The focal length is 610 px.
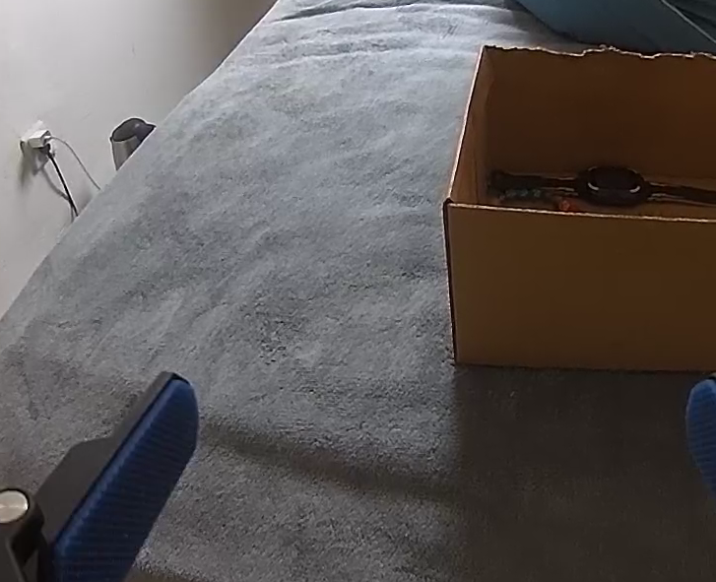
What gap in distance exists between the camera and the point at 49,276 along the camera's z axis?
0.47 m

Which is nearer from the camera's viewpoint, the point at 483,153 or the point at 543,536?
the point at 543,536

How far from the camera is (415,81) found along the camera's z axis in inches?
24.26

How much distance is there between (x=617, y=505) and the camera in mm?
263

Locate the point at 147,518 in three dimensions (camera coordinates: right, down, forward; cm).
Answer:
(-3.6, 3.9, 9.3)

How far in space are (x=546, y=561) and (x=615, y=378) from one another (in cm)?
11.4

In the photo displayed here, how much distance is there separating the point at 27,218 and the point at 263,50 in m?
0.80

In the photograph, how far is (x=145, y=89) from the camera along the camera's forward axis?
1609mm

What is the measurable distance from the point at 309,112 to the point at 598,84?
300mm

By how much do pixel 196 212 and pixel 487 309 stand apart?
283 millimetres

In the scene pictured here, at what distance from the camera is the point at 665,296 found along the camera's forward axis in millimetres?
270

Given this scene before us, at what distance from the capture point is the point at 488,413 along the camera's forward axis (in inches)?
12.35

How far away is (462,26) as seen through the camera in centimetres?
73.2

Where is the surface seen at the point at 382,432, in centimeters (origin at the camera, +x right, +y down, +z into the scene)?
(1.2, 7.5, 31.4)

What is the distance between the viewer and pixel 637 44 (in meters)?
0.61

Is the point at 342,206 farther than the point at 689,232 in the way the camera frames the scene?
Yes

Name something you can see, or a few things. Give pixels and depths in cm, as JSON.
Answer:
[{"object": "open cardboard box", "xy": [691, 291], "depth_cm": 26.4}, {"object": "grey bed", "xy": [278, 242], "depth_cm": 44.4}, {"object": "watch", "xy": [618, 183], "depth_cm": 42.3}]

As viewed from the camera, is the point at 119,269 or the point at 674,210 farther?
the point at 119,269
